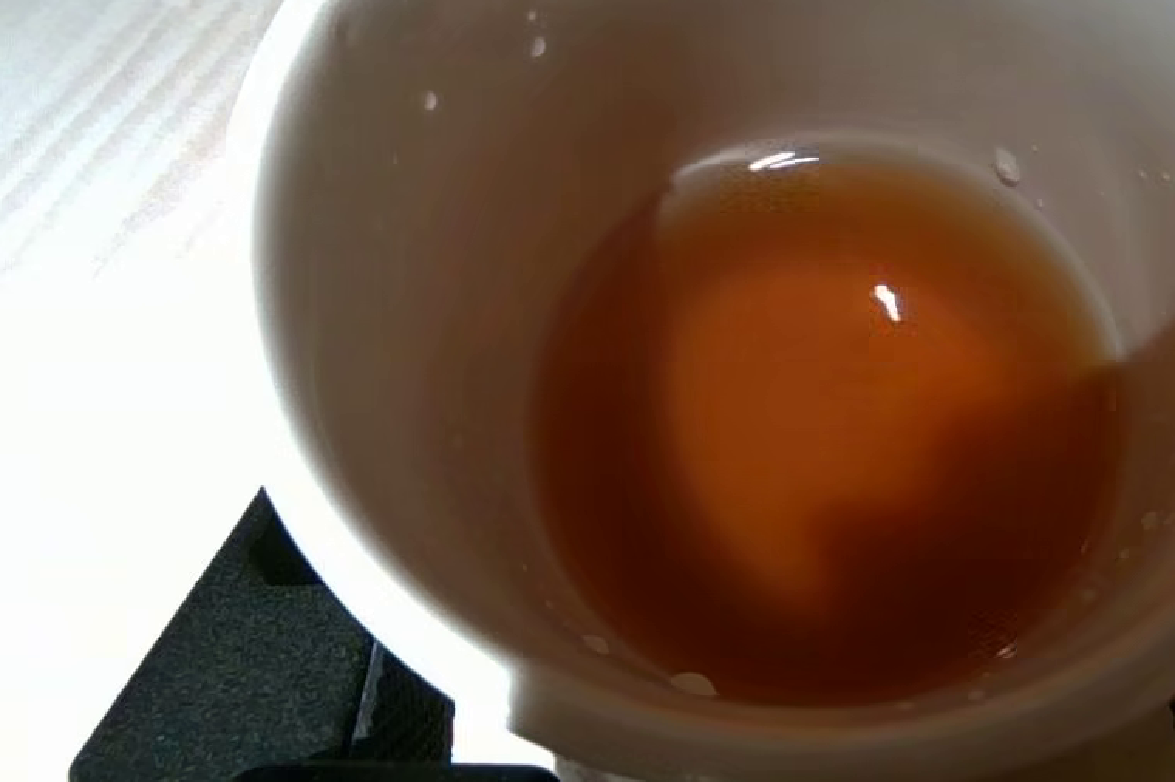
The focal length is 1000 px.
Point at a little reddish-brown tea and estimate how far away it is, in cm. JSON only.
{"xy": [826, 430], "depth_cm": 11.3}
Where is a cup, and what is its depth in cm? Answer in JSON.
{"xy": [510, 79], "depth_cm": 8.7}
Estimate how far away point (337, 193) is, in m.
0.072
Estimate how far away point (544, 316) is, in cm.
10.8
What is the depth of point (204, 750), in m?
0.065
